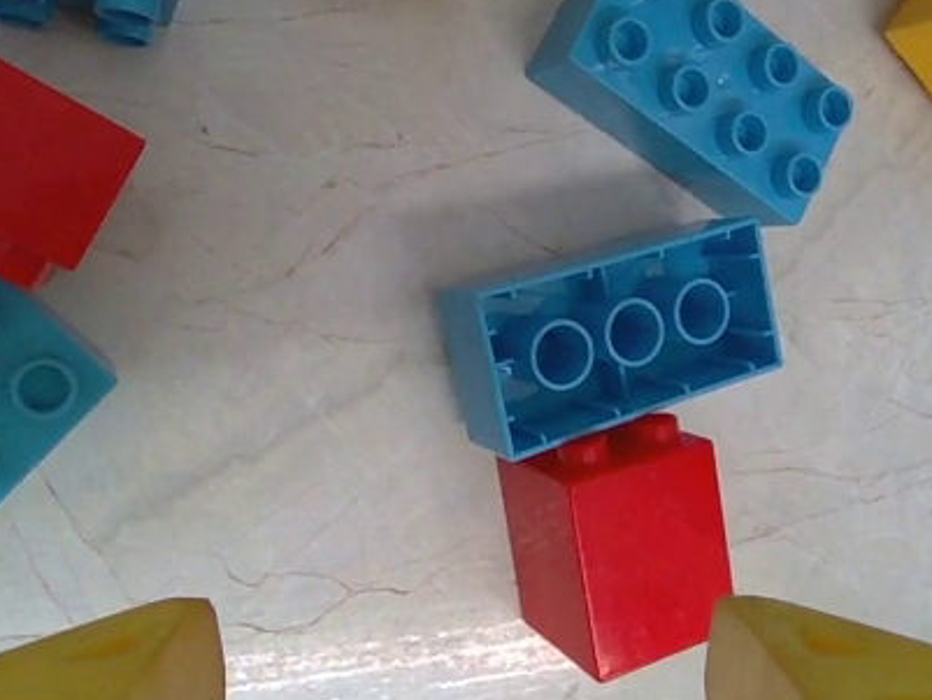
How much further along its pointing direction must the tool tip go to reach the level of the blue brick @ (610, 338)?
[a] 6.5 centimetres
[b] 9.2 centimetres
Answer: b
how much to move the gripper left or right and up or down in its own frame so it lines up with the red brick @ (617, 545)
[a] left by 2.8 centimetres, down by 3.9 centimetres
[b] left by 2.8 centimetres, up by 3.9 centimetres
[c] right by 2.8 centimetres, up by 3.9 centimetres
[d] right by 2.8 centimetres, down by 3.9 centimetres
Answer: d
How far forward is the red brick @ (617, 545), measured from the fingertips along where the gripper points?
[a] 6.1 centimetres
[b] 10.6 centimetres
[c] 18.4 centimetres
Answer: a
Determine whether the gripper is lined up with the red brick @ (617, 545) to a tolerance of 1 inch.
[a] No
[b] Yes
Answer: a
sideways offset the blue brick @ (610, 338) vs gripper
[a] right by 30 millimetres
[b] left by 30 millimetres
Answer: a
